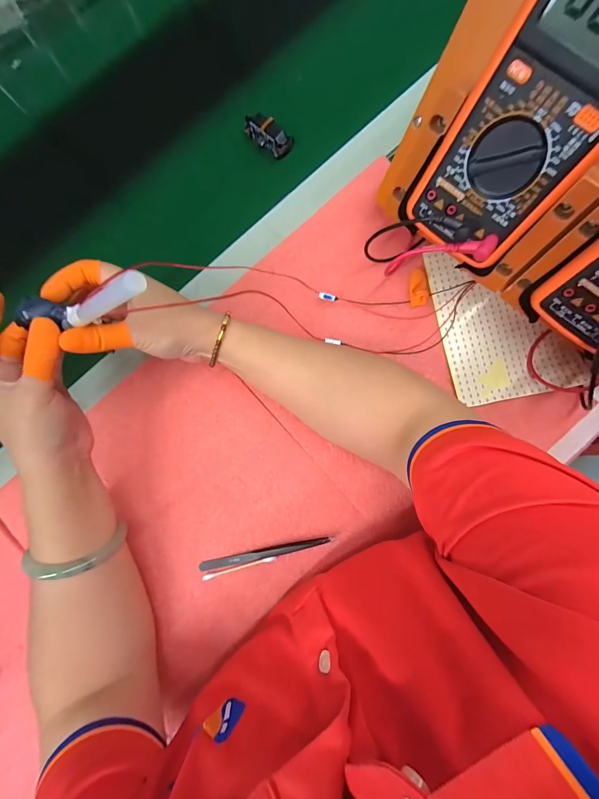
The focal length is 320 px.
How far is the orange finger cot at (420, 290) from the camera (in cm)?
32.5
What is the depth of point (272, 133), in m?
0.343
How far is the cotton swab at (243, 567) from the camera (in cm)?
31.2
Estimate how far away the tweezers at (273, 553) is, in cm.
31.3
